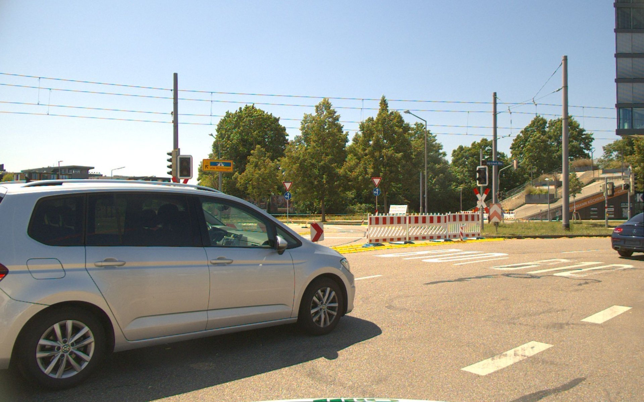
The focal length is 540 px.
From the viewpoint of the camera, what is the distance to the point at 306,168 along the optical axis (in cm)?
5834

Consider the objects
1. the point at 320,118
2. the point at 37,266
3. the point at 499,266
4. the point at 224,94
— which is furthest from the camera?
the point at 320,118

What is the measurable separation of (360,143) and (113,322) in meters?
54.8

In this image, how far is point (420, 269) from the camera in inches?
485

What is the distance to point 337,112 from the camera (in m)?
62.6

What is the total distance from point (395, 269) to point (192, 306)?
7.59 m

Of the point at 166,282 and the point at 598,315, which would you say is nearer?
the point at 166,282

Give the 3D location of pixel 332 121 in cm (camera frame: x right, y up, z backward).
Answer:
(66, 846, -6269)

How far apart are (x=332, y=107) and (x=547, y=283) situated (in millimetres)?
53892

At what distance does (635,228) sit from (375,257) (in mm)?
7168

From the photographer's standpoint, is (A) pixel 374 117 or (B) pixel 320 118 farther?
(B) pixel 320 118

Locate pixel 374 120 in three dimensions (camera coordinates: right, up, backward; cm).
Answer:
(497, 777, -5725)

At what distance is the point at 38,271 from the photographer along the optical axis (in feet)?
13.7

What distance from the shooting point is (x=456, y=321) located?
6.98 metres

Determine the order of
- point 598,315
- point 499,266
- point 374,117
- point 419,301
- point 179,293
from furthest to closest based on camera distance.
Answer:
point 374,117 → point 499,266 → point 419,301 → point 598,315 → point 179,293

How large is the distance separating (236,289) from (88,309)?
1420 mm

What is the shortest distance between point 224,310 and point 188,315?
44cm

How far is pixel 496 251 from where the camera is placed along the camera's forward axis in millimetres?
17263

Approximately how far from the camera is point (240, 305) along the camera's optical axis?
5.40 metres

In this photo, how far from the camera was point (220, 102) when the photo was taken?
98.7 ft

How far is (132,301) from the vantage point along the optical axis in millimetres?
4605

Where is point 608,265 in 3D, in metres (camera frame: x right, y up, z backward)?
(7.03, -1.62, -13.52)

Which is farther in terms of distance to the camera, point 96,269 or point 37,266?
point 96,269
